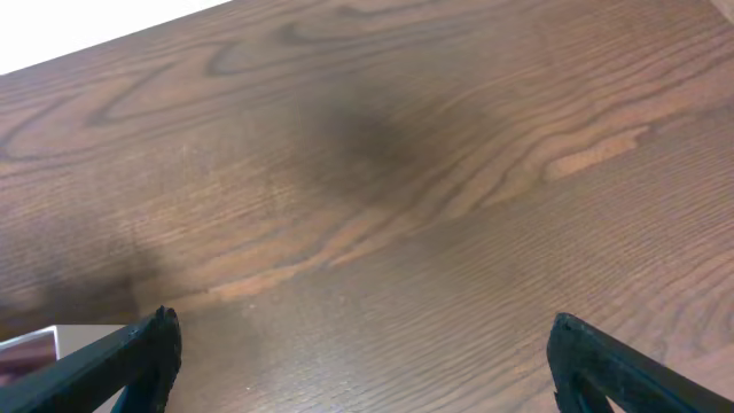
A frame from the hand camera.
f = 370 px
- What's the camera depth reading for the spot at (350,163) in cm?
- 37.2 cm
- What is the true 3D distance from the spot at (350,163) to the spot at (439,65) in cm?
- 15.0 cm
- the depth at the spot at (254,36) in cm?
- 43.0 cm
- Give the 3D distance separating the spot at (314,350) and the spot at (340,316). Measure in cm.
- 3.5 cm
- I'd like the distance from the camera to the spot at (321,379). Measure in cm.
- 30.9 cm
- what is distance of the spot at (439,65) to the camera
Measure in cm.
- 40.5 cm
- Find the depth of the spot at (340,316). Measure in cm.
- 32.5 cm
